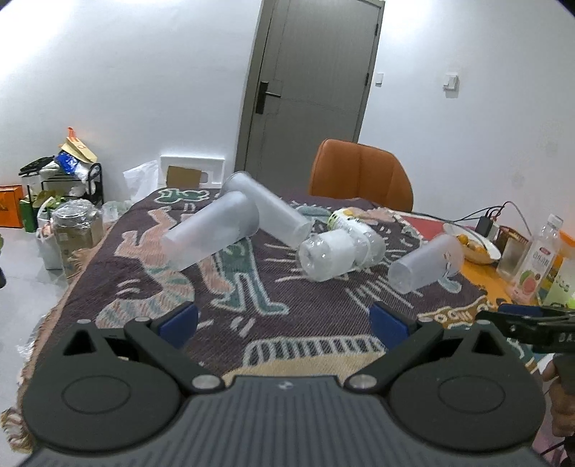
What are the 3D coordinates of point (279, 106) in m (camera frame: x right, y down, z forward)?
(-0.033, -0.885, 1.613)

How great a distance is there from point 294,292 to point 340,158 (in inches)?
27.93

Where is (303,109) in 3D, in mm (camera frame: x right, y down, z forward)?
(124, -885, 1653)

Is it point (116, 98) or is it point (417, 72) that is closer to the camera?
point (417, 72)

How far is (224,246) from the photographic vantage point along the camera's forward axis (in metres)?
0.389

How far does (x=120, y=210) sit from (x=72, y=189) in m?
0.414

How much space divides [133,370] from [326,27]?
6.619 ft

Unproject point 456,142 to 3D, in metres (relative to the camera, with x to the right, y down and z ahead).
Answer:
(0.783, -0.446, 0.973)

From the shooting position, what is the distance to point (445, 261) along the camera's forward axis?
0.389 metres

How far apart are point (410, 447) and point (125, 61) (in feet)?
6.463

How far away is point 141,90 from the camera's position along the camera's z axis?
1340 mm

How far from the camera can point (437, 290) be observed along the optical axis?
0.403 metres

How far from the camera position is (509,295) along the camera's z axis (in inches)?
17.49

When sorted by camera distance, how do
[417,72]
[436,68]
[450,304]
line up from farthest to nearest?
[417,72] → [436,68] → [450,304]

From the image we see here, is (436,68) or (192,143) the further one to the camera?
(192,143)

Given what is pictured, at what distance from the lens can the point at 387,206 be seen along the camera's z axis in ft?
3.303

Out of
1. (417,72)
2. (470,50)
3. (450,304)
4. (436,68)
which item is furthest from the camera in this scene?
(417,72)

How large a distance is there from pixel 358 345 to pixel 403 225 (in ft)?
1.412

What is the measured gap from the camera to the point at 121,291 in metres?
0.283

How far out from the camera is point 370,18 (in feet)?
4.527

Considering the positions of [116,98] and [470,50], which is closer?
[470,50]

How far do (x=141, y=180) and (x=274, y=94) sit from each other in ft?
3.307

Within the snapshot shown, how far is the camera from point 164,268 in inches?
13.36
